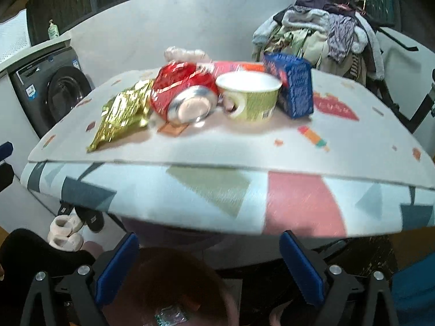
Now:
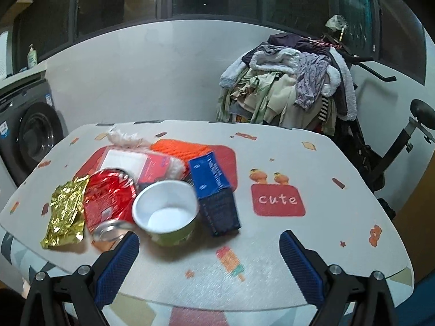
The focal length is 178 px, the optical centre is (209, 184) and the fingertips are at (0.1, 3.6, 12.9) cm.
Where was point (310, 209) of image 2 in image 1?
[362, 119]
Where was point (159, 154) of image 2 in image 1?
[225, 62]
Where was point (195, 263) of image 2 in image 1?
[280, 135]
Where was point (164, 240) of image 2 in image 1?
[249, 110]
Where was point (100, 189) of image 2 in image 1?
[174, 77]
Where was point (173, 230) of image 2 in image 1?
[263, 91]
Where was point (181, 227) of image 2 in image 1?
[270, 90]
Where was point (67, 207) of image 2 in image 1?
[127, 105]
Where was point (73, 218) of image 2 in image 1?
[135, 111]
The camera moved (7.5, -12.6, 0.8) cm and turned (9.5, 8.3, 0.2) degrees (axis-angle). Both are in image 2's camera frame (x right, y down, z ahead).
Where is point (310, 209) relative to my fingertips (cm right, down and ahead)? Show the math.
In image 1: (362, 119)
Lens distortion: too large to triangulate
Estimated depth ≈ 27.3 cm
Right of the camera ≈ 17.7 cm
Down from the camera ≈ 4.3 cm
From the fingertips = (right, down, depth) - fingertips = (17.7, 4.3, 27.3) - (0.1, 3.6, 12.9) = (17.6, 0.7, 14.4) cm
If I closed now, would that point be between the fingertips? no
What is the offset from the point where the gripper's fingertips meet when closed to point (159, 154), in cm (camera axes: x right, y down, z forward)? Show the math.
In image 1: (225, 62)
Lens distortion: too large to triangulate
Estimated depth ≈ 30.2 cm
Right of the camera ≈ -8.9 cm
Down from the camera ≈ -5.3 cm
From the fingertips = (right, down, depth) - fingertips = (-8.9, -5.3, 30.2) - (0.1, 3.6, 12.9) = (-9.0, -8.9, 17.3) cm
If I closed now, would that point be between the fingertips? no
